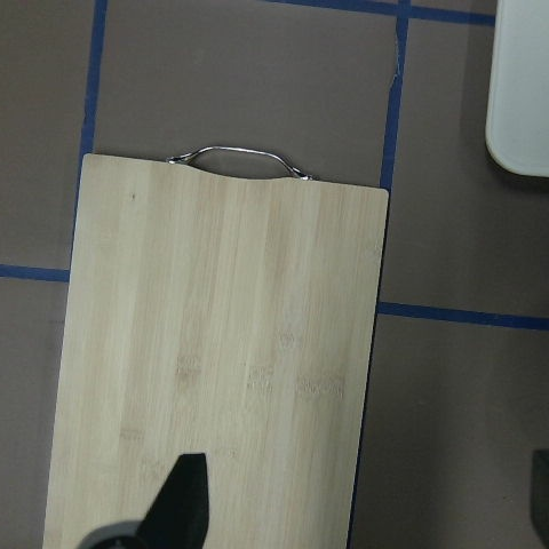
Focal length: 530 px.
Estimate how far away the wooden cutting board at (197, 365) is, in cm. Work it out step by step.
True span ≈ 24.0 cm
Edges: (63, 350), (365, 385)
Span in pixels = √((365 - 63)² + (385 - 350)²) = 304 px
Distance from the camera = focal length × true span / span in pixels = 530 × 24.0 / 304 = 41.8 cm
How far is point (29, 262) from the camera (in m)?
0.42
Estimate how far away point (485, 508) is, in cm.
43.0
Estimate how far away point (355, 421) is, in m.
0.42
